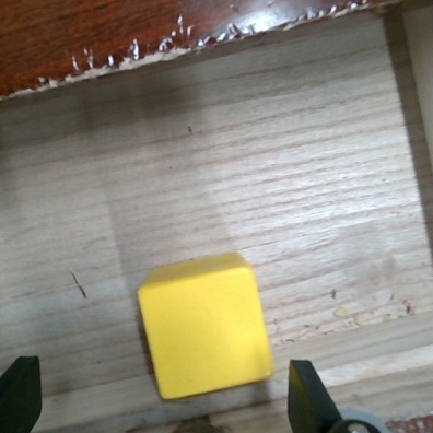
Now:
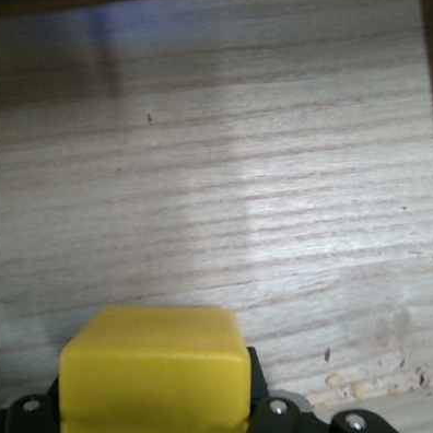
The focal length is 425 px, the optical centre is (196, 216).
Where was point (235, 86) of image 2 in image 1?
[250, 101]
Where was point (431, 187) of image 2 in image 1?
[403, 163]
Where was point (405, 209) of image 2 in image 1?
[384, 180]
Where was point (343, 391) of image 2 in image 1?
[348, 321]
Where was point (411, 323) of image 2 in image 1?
[396, 266]
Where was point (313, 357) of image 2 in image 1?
[322, 296]
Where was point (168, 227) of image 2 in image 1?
[209, 207]
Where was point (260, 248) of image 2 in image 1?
[277, 217]
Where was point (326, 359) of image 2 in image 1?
[333, 297]
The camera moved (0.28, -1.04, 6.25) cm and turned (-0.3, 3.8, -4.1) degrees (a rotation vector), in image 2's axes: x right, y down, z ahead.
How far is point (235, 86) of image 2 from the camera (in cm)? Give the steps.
Same point in image 1: (250, 101)
Lens distortion: small
Corrected for the turn = (250, 101) rotated by (0.3, -3.8, 4.1) degrees = (230, 103)
Shift in y = 103 − 86 = 17 px
Pixels from centre = 103 − 216 = -113 px
Depth = (focal length × move down − pixels from centre × move ahead) ÷ shift = (425 × (-1.04) − (-113) × 6.25) ÷ 17 = (-442 − (-706.25)) ÷ 17 = 264.25 ÷ 17 = 15.5 cm
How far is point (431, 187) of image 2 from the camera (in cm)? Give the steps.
Same point in image 1: (403, 163)
Lens distortion: small
Corrected for the turn = (403, 163) rotated by (0.3, -3.8, 4.1) degrees = (372, 176)
Shift in x = 372 − 431 = -59 px
Pixels from centre = 372 − 196 = 176 px
Depth = (focal length × move right − pixels from centre × move ahead) ÷ shift = (425 × 0.28 − 176 × 6.25) ÷ (-59) = (119 − 1100) ÷ (-59) = -981 ÷ (-59) = 16.6 cm
